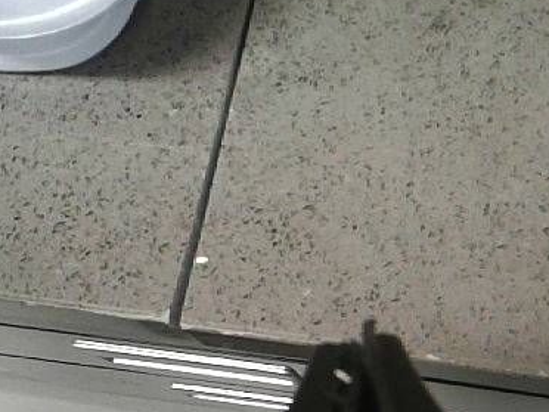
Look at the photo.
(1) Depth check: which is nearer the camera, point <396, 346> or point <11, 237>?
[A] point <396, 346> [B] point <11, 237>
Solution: A
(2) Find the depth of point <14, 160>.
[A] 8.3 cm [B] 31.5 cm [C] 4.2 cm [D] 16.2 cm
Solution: B
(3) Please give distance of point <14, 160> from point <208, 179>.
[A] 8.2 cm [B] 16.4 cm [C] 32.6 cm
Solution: A
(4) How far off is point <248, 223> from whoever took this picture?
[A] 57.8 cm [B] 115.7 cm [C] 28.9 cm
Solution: C
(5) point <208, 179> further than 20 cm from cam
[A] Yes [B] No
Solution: A
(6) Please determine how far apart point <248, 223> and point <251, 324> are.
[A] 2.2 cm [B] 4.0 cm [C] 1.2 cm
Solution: B
